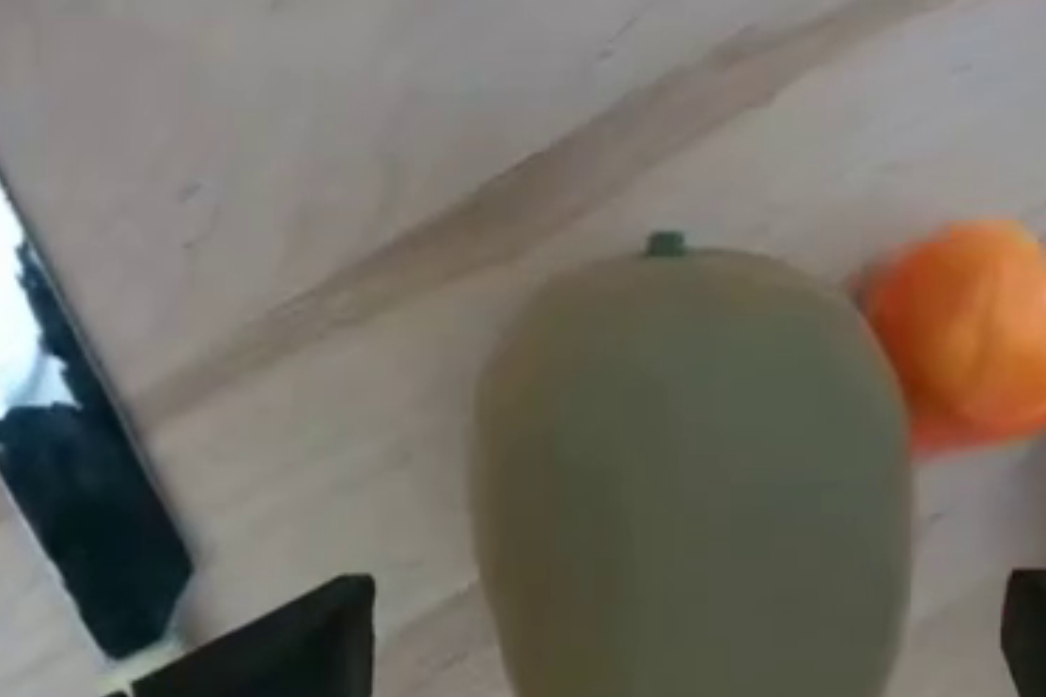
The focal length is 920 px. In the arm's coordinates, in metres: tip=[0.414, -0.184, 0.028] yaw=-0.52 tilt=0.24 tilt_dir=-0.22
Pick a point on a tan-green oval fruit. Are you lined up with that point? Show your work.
Tan-green oval fruit: pixel (692, 430)
Spot straight below the gripper: (686, 602)
Error right in the picture: about -0.005 m
Error up in the picture: about 0.025 m
Picture right, in the arm's axes = (cos(yaw), sin(yaw)) = (cos(-0.52), sin(-0.52)) = (0.868, -0.497)
Picture up, in the arm's axes = (-sin(yaw), cos(yaw)) = (0.497, 0.868)
Move = error right * picture right + error up * picture up = -0.005 * (0.868, -0.497) + 0.025 * (0.497, 0.868) = (0.008, 0.024) m
New position = tip + move = (0.414, -0.184) + (0.008, 0.024) = (0.422, -0.160) m
Length of the move = sqrt(0.008^2 + 0.024^2) = 0.025 m
Lined up (within 0.02 m)? 0.025 >= 0.02, so no
